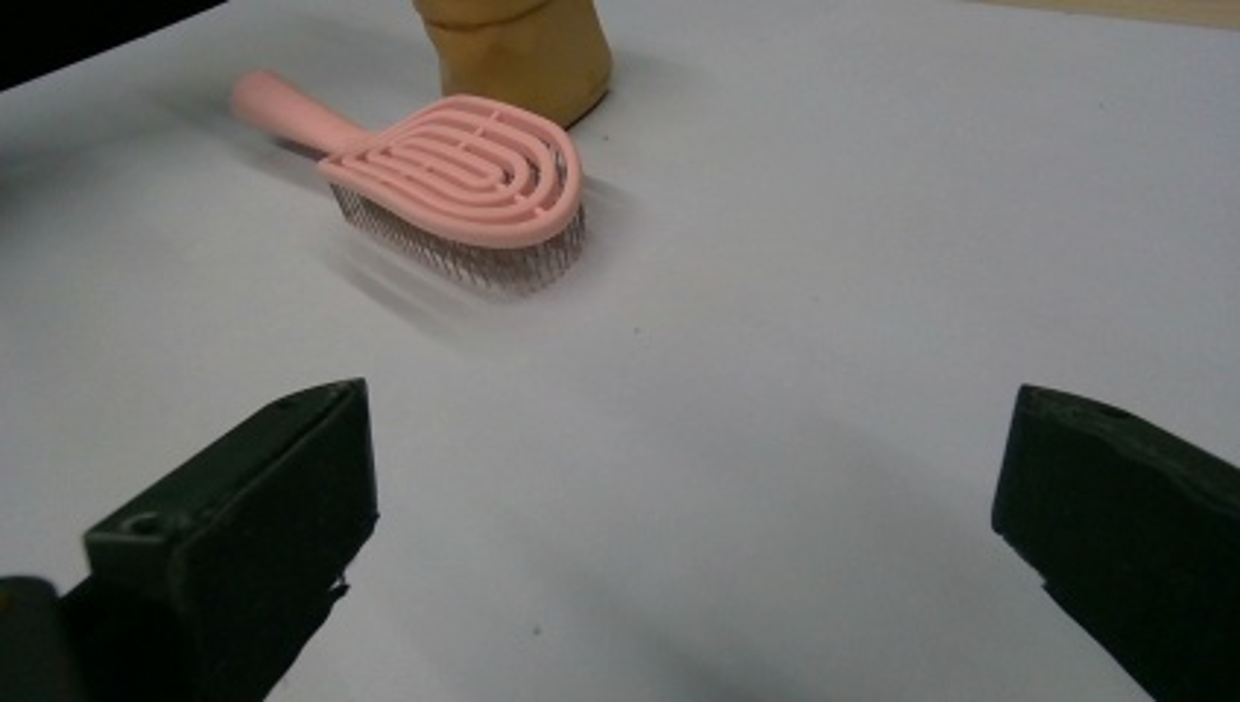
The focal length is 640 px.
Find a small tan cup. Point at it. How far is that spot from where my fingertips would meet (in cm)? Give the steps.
Where the fingertips would meet: pixel (669, 387), depth ≈ 11.2 cm
Small tan cup: pixel (522, 51), depth ≈ 27.0 cm
Forward = object depth - fingertip depth = 27.0 - 11.2 = 15.8 cm
Right of the fingertips ≈ -5.0 cm
Down from the fingertips ≈ -13.4 cm
Total distance = √(forward² + right² + down²) = √(15.8² + (-5.0)² + (-13.4)²) = 21.3 cm
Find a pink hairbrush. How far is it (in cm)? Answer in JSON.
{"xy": [457, 182], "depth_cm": 23.6}
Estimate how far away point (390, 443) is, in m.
0.20
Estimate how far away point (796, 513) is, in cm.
16.4
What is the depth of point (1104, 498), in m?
0.07
